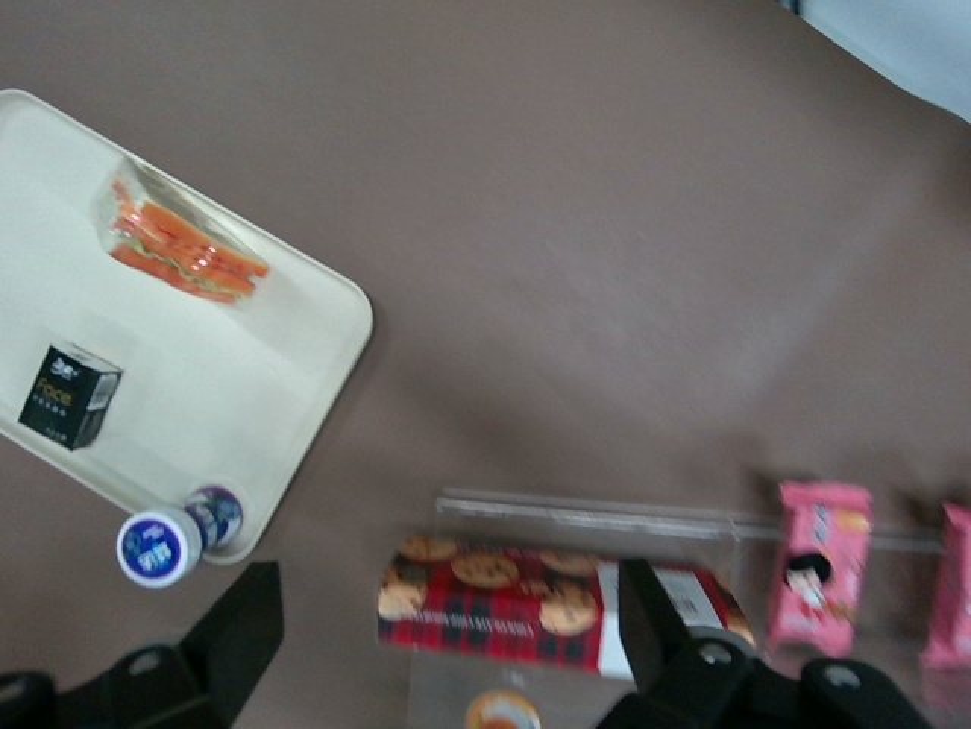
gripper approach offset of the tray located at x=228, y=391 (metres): 0.337
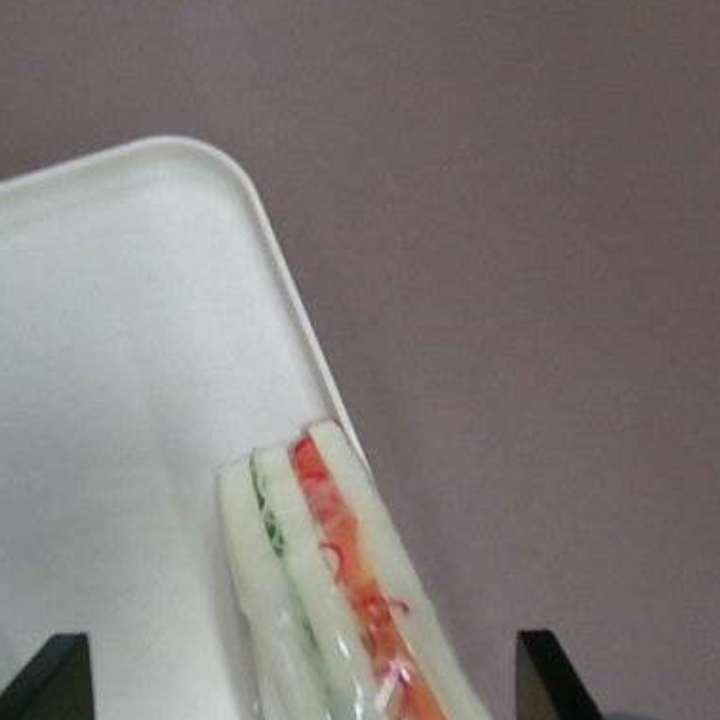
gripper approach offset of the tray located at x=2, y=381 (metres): 0.117
